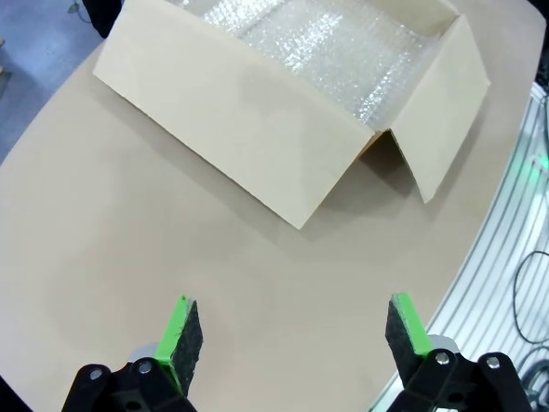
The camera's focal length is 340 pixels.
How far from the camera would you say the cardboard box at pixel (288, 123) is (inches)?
13.0

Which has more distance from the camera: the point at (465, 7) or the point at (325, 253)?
point at (465, 7)

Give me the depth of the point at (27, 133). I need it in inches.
15.0

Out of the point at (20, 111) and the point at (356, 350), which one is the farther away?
point at (20, 111)

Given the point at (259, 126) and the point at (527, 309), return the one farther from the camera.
point at (527, 309)

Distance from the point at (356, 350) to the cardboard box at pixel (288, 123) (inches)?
10.7

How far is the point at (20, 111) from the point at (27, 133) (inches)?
56.7

